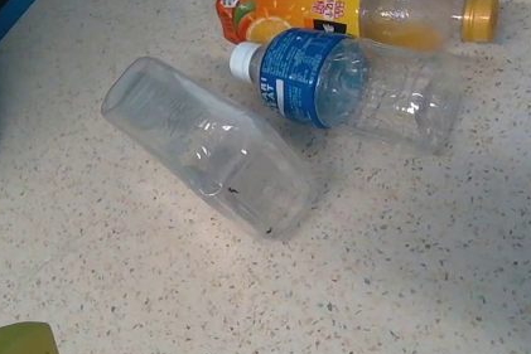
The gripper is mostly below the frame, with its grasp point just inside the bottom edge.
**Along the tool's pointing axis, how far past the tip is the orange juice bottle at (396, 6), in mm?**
267

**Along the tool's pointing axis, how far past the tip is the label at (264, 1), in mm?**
310

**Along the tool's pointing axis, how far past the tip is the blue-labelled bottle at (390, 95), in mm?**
198

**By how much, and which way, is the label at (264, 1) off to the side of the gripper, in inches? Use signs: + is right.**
-1.0

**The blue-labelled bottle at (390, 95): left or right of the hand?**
right

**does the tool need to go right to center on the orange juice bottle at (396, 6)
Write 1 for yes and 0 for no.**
1

